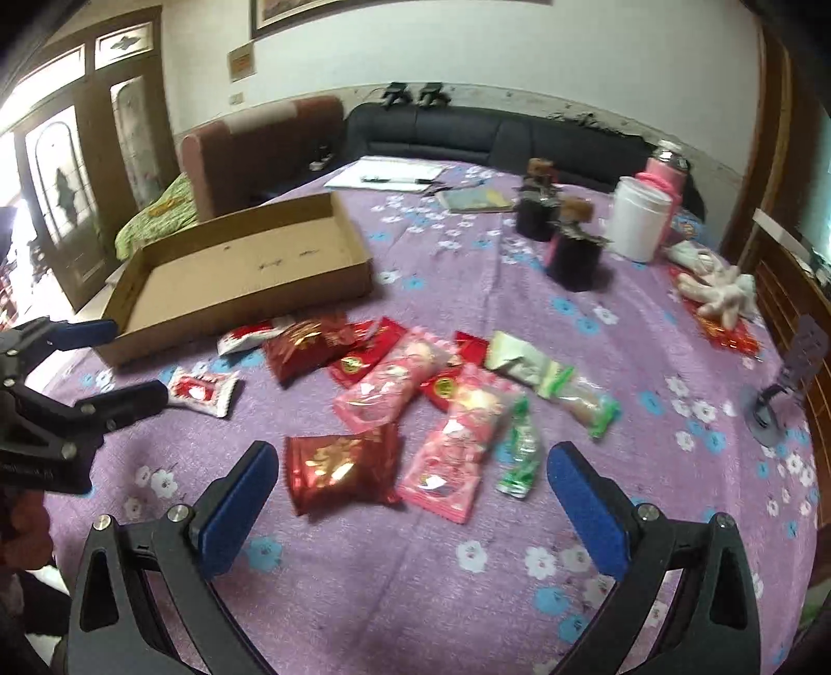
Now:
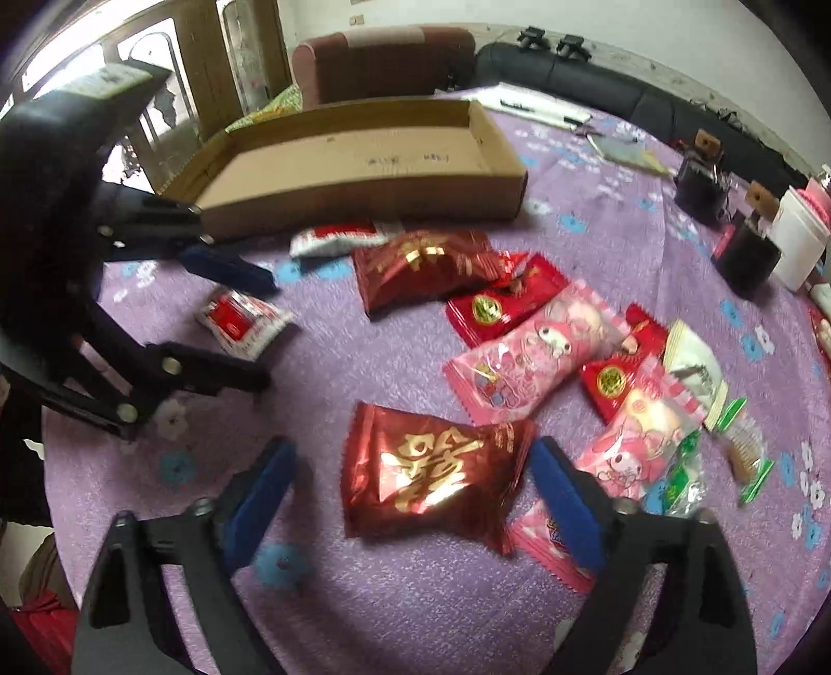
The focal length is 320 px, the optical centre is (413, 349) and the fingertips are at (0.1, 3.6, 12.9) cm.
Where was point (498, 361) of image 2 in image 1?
[362, 394]
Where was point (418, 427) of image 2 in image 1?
[324, 442]
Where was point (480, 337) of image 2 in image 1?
[351, 382]
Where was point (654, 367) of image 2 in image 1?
[472, 369]
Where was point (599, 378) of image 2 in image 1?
[434, 387]
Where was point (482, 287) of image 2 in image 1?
[347, 350]
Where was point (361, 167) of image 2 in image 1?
[253, 273]
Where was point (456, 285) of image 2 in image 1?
[331, 353]
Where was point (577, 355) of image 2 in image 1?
[416, 377]
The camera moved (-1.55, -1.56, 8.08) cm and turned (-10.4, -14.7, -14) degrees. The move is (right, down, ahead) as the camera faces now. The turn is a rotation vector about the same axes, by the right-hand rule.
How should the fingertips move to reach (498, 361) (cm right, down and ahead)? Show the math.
In image 1: (362, 394)
Lens distortion: small
Without the rotation = (362, 394) rotated by (10.4, 14.7, 14) degrees = (442, 332)
Disparity in x = 442 − 498 = -56 px
Pixels from centre = 442 − 413 = 29 px
Depth = (focal length × move right − pixels from centre × move ahead) / disparity = (320 × (-1.55) − 29 × 8.08) / (-56) = (-496 − 234.32) / (-56) = -730.32 / (-56) = 13.0 cm
Right of the camera = (x − centre x) × depth / focal length = (498 − 413) × 13.0 / 320 = 3.5 cm
Down from the camera = (y − centre y) × depth / focal length = (361 − 349) × 13.0 / 320 = 0.5 cm
From the fingertips = (right, down, depth) − fingertips = (3.5, 0.5, 13.0) − (0.1, 3.6, 12.9) = (3.4, -3.1, 0.1) cm
Would the fingertips close on that exact spot? no
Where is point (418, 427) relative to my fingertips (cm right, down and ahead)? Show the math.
In image 1: (324, 442)
Lens distortion: too large to triangulate
Estimated depth ≈ 11.1 cm
Right of the camera = (x − centre x) × depth / focal length = (418 − 413) × 11.1 / 320 = 0.2 cm
Down from the camera = (y − centre y) × depth / focal length = (427 − 349) × 11.1 / 320 = 2.7 cm
From the fingertips = (right, down, depth) − fingertips = (0.2, 2.7, 11.1) − (0.1, 3.6, 12.9) = (0.1, -0.9, -1.8) cm
Would the fingertips close on that exact spot? maybe
